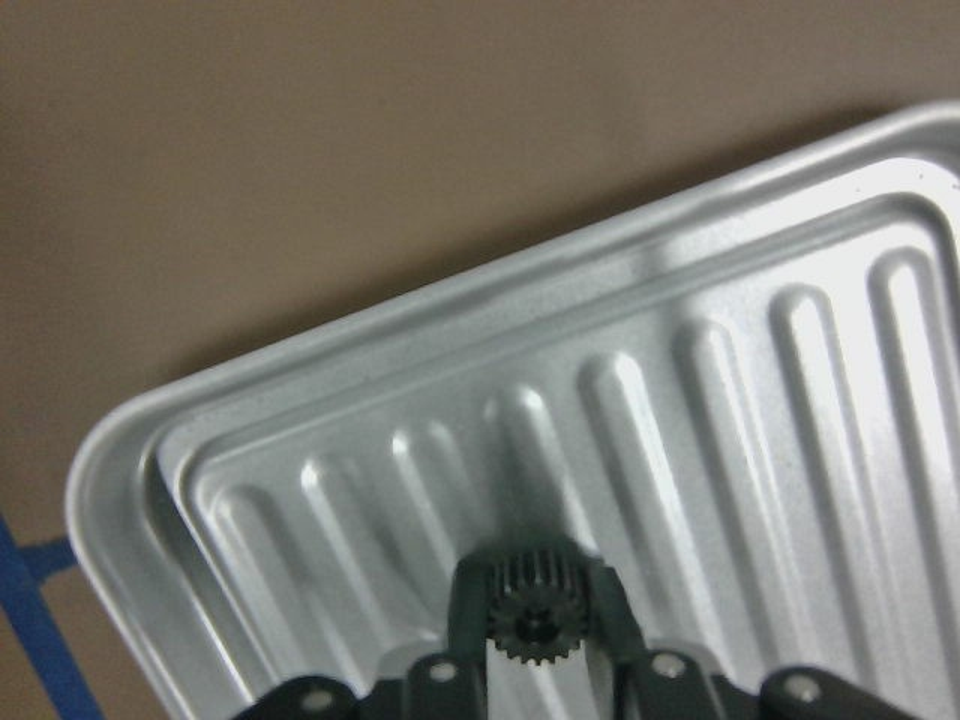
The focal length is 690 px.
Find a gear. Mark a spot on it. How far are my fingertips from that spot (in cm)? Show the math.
Where the fingertips would meet: pixel (535, 616), depth: about 16.0 cm
Gear: pixel (537, 585), depth: about 13.7 cm
Ahead = object depth - fingertip depth = 13.7 - 16.0 = -2.3 cm
Right of the fingertips: about -0.1 cm
Down from the fingertips: about -1.5 cm
Total distance = sqrt(ahead^2 + right^2 + down^2) = sqrt((-2.3)^2 + (-0.1)^2 + (-1.5)^2) = 2.7 cm
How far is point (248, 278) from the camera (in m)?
0.134
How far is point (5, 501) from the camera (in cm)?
14.5
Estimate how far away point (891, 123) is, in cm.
12.6
